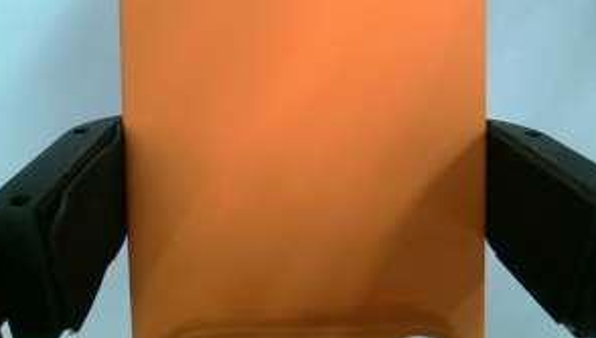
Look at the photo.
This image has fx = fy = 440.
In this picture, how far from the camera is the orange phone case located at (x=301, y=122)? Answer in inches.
3.3 in
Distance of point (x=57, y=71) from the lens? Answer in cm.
17.3 cm
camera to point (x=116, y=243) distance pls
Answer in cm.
8.3 cm
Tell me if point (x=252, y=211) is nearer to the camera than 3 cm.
no
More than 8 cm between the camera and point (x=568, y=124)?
yes
